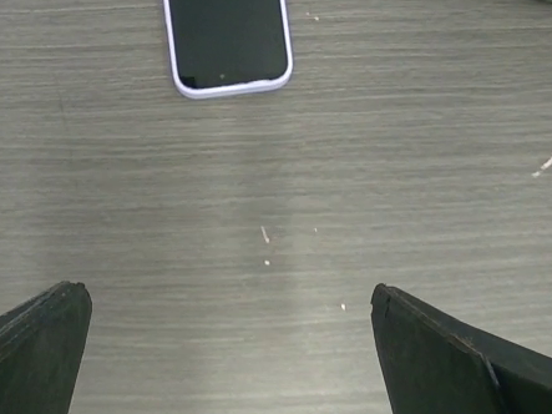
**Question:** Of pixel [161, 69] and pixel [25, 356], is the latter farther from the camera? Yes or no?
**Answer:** No

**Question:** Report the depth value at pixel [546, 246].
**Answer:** About 32.2 centimeters

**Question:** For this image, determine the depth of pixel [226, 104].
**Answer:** About 31.7 centimeters

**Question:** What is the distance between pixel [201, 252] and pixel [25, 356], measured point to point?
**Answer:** About 20.7 centimeters

